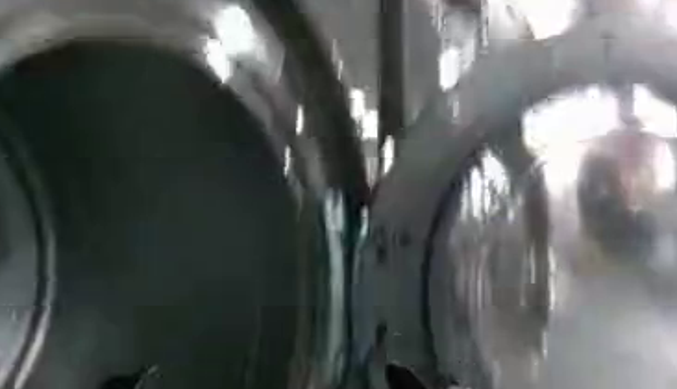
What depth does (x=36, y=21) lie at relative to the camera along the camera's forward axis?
1.104 feet

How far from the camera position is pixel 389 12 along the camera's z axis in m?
0.715

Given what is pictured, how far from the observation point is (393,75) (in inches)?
28.29

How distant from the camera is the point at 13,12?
0.323m
